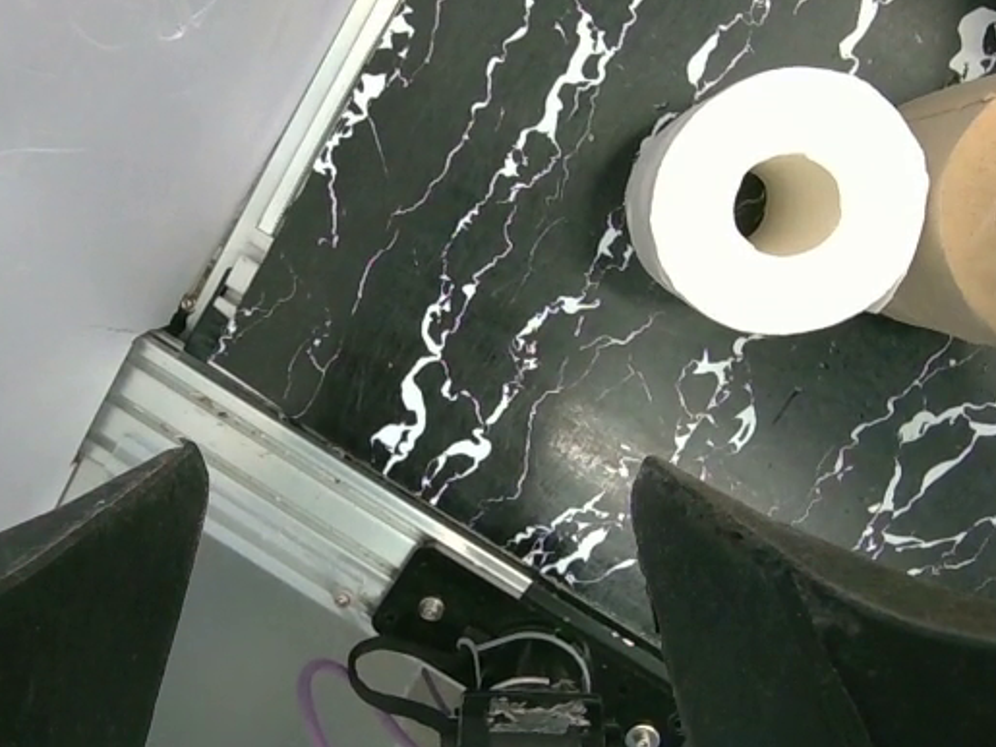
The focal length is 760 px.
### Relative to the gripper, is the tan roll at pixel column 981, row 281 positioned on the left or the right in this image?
right

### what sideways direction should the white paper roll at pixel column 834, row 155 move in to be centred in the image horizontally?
left

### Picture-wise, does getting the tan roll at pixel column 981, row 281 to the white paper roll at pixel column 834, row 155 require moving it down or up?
up

